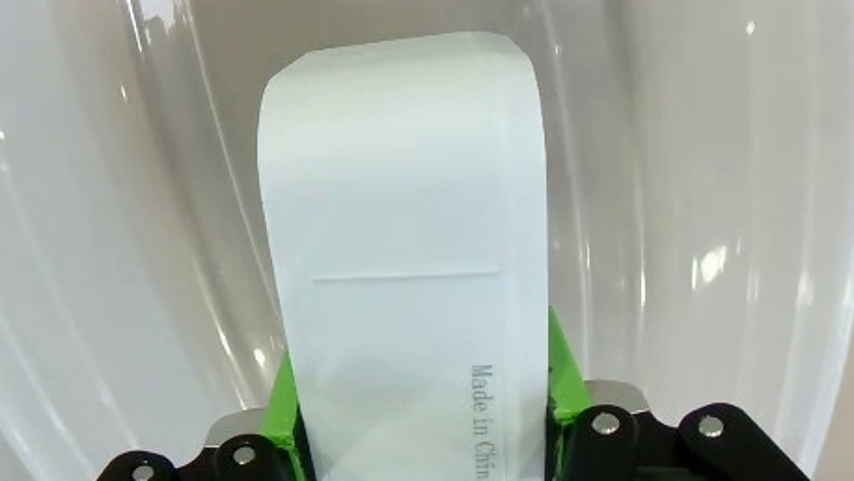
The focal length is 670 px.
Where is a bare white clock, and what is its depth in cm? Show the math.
Location: (407, 269)
Endpoints: (283, 321), (547, 299)
Size in pixels = √((547 − 283)² + (321 − 299)²) = 265 px
Physical size ≈ 4.6 cm
Depth = focal length × physical size ÷ size in pixels = 670 × 4.6 ÷ 265 = 11.6 cm
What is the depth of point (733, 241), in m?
0.229
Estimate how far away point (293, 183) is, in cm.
10.8
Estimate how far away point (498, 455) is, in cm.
12.1
